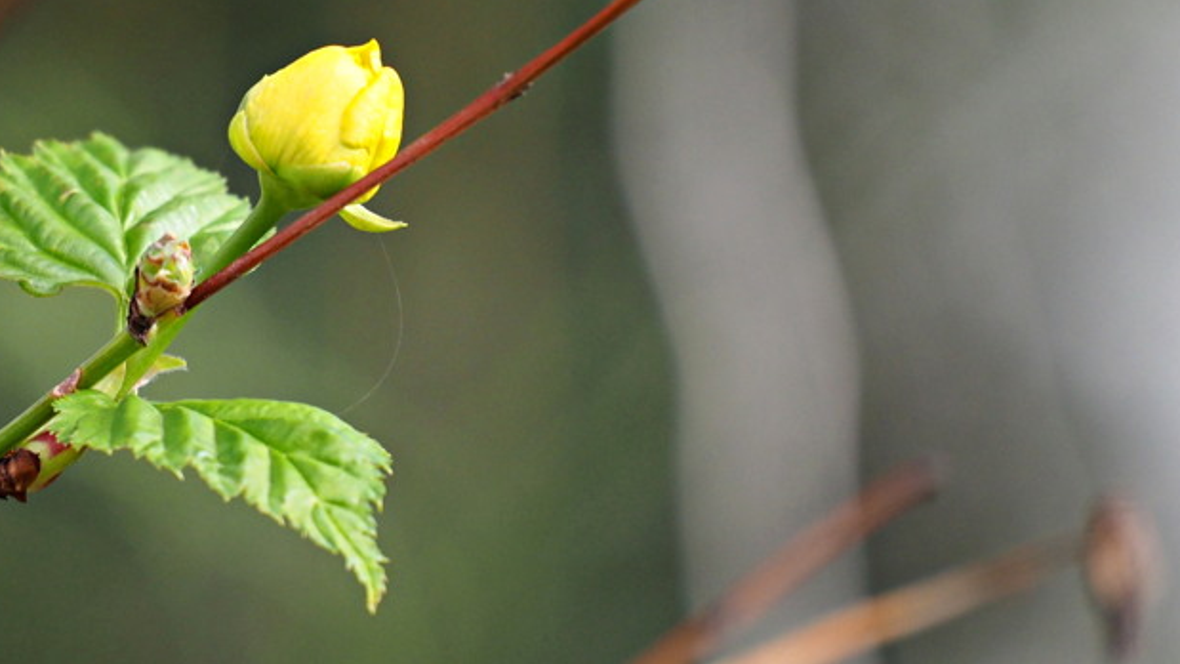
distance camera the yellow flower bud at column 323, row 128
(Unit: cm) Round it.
That's 17 centimeters.
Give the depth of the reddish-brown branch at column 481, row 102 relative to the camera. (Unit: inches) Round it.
The reddish-brown branch at column 481, row 102 sits about 6 inches away.
